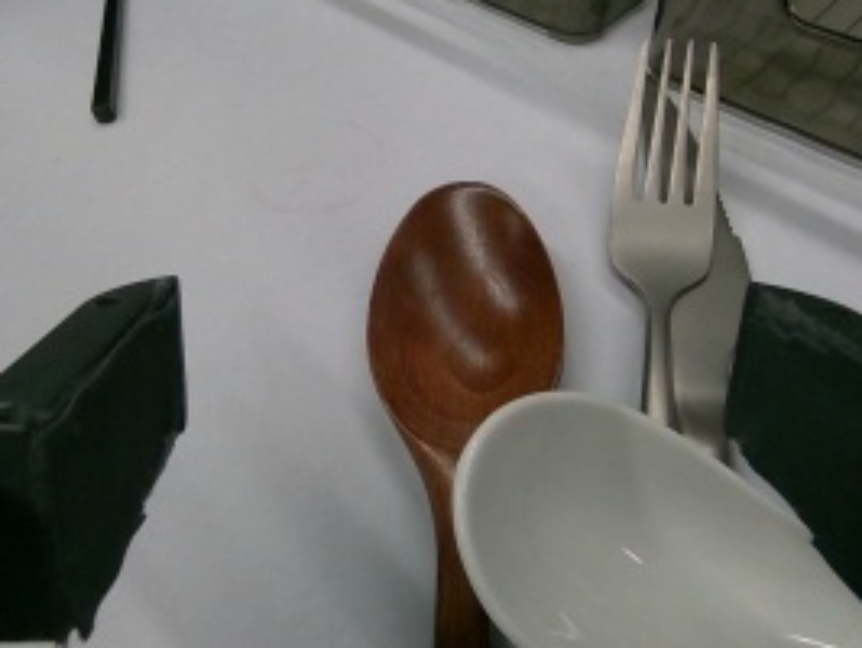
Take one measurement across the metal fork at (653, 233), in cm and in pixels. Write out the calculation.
Real size ≈ 2.2 cm
Edges: (609, 229), (709, 238)
Size in pixels = √((709 - 609)² + (238 - 229)²) = 100 px
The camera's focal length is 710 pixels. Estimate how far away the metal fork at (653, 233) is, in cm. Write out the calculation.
Distance = focal length · real size / size in pixels = 710 · 2.2 / 100 = 15.6 cm
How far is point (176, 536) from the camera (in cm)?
13.5
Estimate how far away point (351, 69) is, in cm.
22.8
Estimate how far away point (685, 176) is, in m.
0.172
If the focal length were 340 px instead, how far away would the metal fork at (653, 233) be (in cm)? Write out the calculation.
Distance = focal length · real size / size in pixels = 340 · 2.2 / 100 = 7.5 cm
